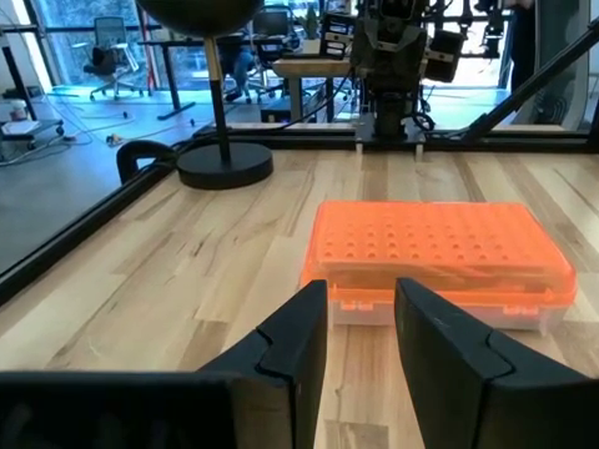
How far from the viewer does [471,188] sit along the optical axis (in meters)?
0.568

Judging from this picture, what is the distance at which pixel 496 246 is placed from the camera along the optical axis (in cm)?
31.4

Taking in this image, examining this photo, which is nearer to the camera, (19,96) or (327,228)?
(327,228)

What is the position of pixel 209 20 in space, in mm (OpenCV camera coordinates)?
(-115, -261, 524)

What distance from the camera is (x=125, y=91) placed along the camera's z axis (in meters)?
5.278

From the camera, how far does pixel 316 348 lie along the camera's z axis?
8.0 centimetres

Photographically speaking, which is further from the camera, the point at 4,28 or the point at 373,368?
the point at 4,28

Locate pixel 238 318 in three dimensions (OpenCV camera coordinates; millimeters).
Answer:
(-52, 82, 356)

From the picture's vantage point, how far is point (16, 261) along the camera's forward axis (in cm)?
43.6

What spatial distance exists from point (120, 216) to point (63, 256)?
0.102 metres

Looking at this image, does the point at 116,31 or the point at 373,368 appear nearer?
the point at 373,368

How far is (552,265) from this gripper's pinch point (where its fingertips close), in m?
0.250

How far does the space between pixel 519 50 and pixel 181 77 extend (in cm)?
401.9

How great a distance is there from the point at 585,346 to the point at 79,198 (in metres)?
3.017

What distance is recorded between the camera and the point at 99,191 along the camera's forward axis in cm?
287.9

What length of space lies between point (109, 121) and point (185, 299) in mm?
4527

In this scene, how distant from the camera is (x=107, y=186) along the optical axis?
2.966m

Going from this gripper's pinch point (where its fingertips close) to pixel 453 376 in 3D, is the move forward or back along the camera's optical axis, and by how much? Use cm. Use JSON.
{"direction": "back", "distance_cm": 4.2}

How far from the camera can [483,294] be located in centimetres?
29.4

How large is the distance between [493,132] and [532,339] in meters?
0.539

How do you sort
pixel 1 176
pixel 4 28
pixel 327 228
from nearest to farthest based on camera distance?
pixel 327 228 → pixel 1 176 → pixel 4 28

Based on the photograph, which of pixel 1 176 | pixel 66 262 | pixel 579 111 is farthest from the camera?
pixel 1 176

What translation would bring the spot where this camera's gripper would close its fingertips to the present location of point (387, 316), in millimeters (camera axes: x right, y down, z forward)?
(54, 55, 216)

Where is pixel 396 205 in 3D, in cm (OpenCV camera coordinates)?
(9.5, -1.9, 38.9)

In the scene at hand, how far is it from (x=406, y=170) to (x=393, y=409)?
451 mm

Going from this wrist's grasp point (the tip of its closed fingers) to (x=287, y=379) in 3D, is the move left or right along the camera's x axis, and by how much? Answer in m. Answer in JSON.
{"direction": "left", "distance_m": 0.019}

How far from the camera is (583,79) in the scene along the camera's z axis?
1471mm
